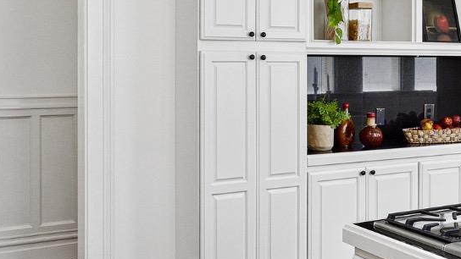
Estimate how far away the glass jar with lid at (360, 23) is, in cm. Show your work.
Endpoints: (360, 1), (359, 41)
True size ≈ 22.0 cm
Size in pixels = √((360 - 359)² + (41 - 1)²) = 40 px
Focal length ≈ 650 px
Distance from the camera = focal length · true size / size in pixels = 650 · 22.0 / 40 = 357.5 cm
